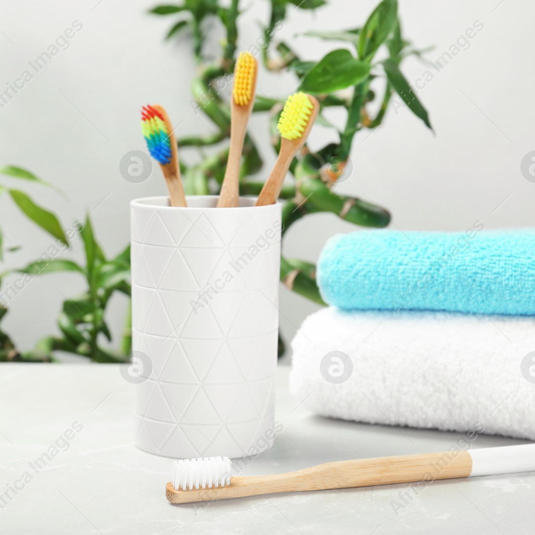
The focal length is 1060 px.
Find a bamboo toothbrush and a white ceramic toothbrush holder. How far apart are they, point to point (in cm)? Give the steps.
Bamboo toothbrush: at (361, 471), depth ≈ 46.8 cm
White ceramic toothbrush holder: at (205, 326), depth ≈ 48.2 cm
Offset in the image plane ≈ 9.4 cm
Depth offset = 48.2 − 46.8 = 1.4 cm
Straight-line distance = √(offset in the image plane² + depth offset²) = √(9.4² + 1.4²) = 9.5 cm
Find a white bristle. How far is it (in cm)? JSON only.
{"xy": [201, 473], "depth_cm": 45.1}
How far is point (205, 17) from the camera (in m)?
0.828
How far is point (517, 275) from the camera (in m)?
0.504
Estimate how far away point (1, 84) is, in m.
0.862
